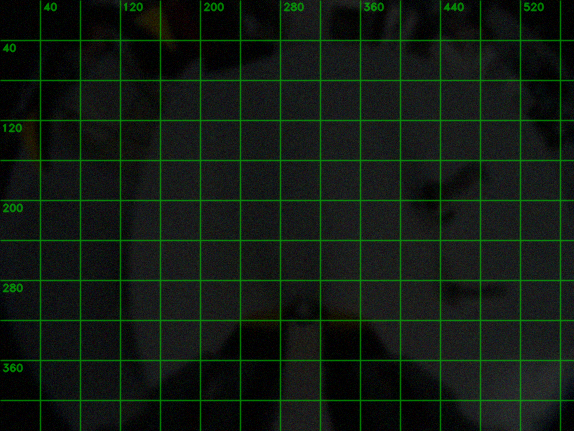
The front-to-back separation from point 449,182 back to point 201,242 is 41 mm.
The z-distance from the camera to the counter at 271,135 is 171 mm.
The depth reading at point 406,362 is 48 mm.
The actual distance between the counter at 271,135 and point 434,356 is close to 240 mm.
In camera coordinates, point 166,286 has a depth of 131 mm.
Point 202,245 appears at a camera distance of 140 mm.
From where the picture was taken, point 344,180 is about 151 mm away.
